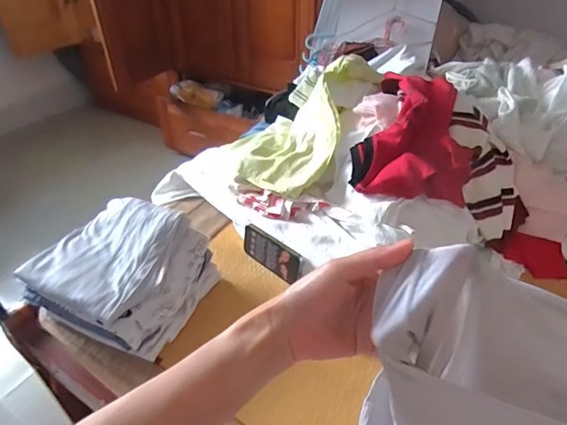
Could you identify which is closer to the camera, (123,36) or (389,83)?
(389,83)

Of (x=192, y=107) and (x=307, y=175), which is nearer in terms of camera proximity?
(x=307, y=175)

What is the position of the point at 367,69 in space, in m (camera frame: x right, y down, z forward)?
(0.188, -0.321, 0.916)

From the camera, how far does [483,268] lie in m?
0.275

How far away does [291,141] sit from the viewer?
87.6cm

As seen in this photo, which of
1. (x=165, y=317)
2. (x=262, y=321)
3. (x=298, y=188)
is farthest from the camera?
(x=298, y=188)

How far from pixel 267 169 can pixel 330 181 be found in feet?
0.437

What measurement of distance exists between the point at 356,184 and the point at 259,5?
99.9 centimetres

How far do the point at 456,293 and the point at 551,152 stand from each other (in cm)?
73.4

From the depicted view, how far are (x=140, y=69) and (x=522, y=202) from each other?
1523mm

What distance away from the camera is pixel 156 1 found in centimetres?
164.3

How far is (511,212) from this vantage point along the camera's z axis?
78.3cm

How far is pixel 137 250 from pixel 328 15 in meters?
1.001

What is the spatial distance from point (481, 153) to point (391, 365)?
1.950 feet

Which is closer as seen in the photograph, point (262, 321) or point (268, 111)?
point (262, 321)

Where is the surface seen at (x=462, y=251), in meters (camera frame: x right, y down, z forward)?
(0.117, 0.025, 0.268)

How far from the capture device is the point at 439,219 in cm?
72.9

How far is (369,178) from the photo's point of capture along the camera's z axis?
0.739 metres

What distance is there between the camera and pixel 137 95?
181.2 centimetres

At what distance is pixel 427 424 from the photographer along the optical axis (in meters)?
0.298

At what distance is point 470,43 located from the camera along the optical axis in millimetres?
1397

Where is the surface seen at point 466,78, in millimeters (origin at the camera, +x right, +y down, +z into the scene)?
(412, -303, 922)

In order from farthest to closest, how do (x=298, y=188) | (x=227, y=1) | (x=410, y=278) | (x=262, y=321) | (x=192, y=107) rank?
(x=192, y=107)
(x=227, y=1)
(x=298, y=188)
(x=262, y=321)
(x=410, y=278)
